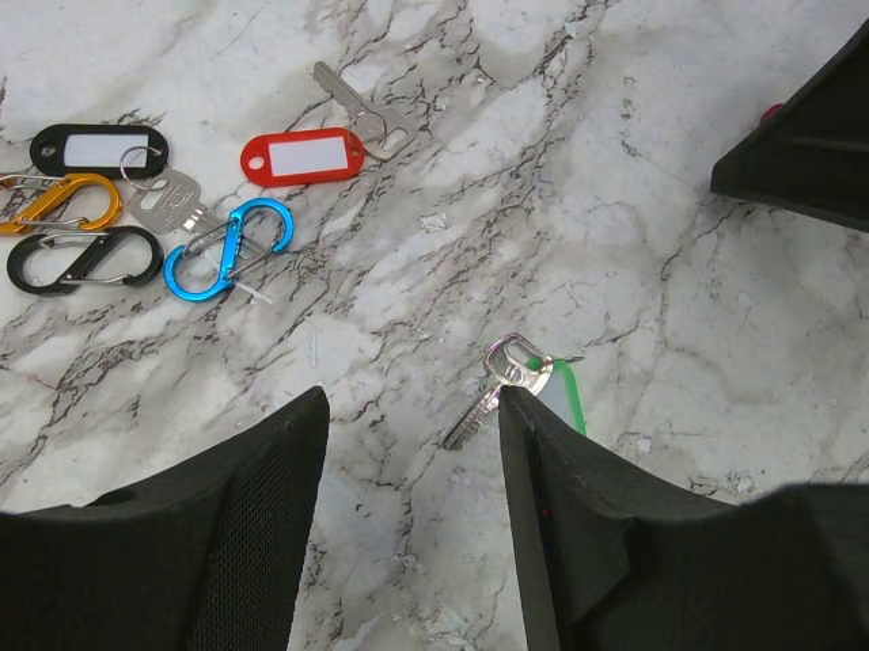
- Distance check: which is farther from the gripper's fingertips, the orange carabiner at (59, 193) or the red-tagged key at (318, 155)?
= orange carabiner
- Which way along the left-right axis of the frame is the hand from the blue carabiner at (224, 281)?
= right
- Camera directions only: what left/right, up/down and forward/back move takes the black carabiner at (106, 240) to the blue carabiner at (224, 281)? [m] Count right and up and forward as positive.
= 0.042, -0.015, 0.004
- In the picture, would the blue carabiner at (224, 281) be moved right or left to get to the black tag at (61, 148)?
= left
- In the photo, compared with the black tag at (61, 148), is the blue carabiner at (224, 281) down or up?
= down
